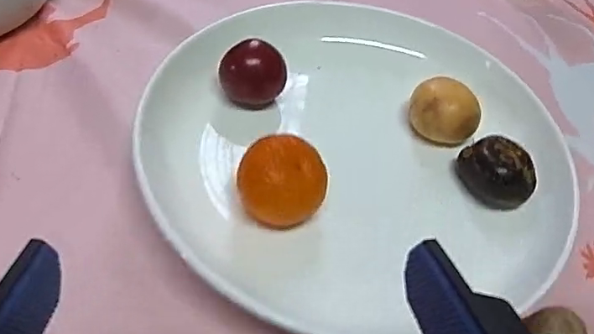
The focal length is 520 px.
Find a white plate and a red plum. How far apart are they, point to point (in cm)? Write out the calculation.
White plate: at (364, 294), depth ≈ 22.7 cm
Red plum: at (251, 74), depth ≈ 30.2 cm
Gap across the image ≈ 11.9 cm
Depth gap = 30.2 − 22.7 = 7.5 cm
Total distance = √(gap across the image² + depth gap²) = √(11.9² + 7.5²) = 14.1 cm
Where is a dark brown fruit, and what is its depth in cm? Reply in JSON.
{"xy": [496, 171], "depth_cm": 25.7}
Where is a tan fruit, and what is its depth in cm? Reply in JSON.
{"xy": [444, 110], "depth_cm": 28.8}
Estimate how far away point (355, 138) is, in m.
0.306
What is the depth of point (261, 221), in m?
0.258
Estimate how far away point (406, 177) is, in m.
0.284
